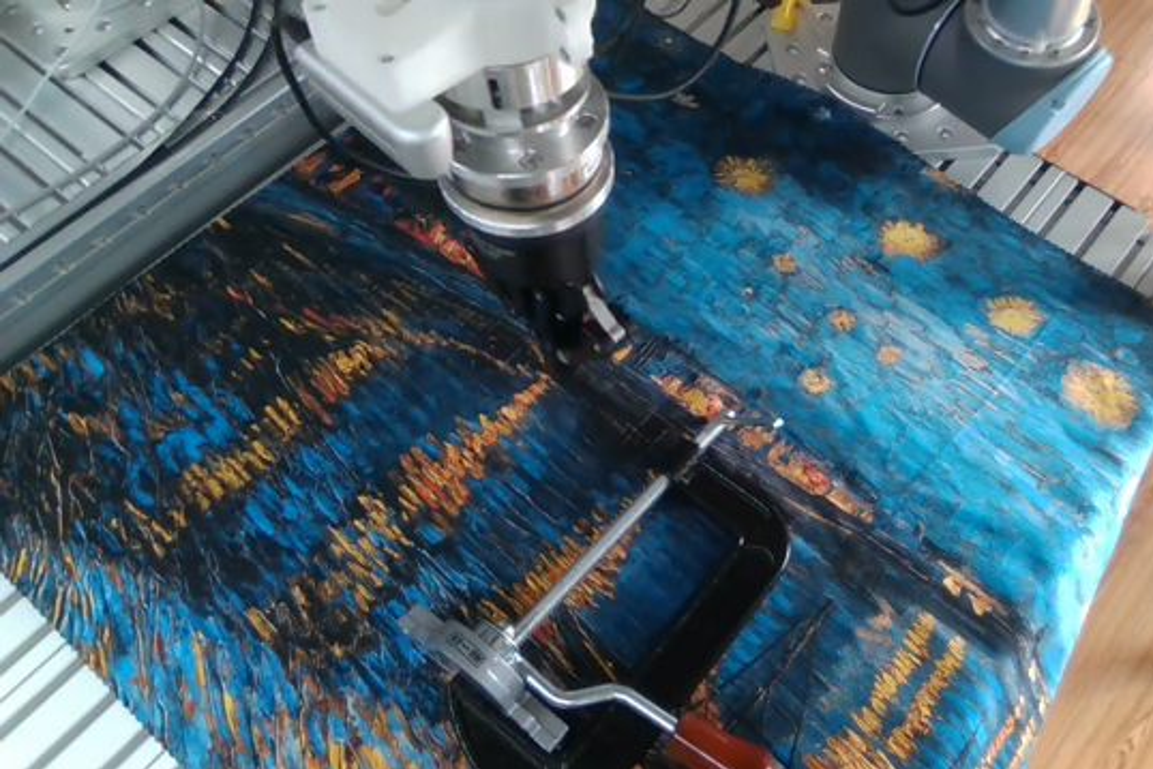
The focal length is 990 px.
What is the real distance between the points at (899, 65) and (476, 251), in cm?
56.9
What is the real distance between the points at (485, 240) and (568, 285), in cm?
5.3
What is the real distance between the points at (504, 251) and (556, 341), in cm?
10.0
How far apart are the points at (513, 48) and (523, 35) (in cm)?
0.7
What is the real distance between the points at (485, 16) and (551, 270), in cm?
15.4
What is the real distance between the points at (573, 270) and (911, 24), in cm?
53.8
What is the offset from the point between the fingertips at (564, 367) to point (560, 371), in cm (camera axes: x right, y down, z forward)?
-0.1, 0.3, -1.5
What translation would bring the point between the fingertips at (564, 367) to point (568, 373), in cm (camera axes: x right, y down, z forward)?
0.5, 0.4, -1.9
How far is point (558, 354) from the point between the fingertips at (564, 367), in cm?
3.0
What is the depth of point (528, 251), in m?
0.51
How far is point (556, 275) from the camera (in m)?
0.53
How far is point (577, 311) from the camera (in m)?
0.55
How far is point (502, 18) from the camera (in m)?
0.40
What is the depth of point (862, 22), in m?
0.94
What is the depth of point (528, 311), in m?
0.59
